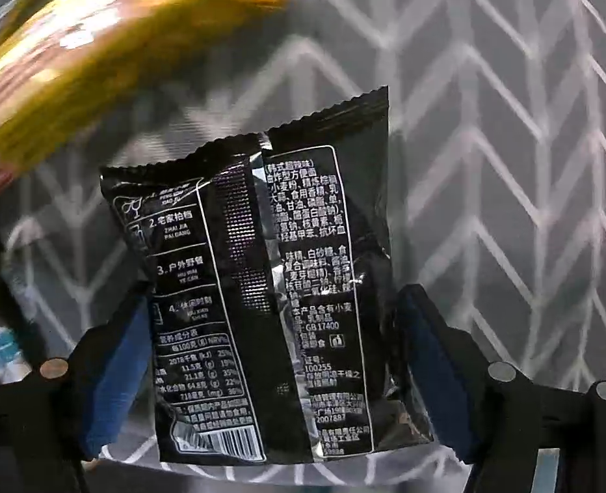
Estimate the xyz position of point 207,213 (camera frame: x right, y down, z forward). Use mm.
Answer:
(-25, -8, 101)

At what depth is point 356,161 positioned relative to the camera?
0.329ft

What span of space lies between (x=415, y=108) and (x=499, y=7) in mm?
55

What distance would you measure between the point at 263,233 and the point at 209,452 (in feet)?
0.24

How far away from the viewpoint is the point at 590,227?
0.423ft

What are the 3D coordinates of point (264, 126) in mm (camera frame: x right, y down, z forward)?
(-12, -39, 125)

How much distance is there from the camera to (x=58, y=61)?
92 millimetres

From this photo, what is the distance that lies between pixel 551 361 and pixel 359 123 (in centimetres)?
12.7

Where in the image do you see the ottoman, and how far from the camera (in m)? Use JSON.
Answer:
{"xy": [522, 93], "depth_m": 0.121}

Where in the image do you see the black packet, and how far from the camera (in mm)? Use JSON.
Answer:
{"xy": [268, 288], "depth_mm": 103}

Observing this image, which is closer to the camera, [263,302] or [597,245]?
[263,302]

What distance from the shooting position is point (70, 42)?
0.09 metres

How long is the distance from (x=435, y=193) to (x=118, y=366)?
0.11 meters

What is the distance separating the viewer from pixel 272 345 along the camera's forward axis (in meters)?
0.11

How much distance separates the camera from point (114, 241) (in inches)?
5.31

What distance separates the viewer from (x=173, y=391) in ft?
0.36

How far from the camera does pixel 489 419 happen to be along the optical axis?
0.07 metres

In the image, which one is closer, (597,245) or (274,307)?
(274,307)
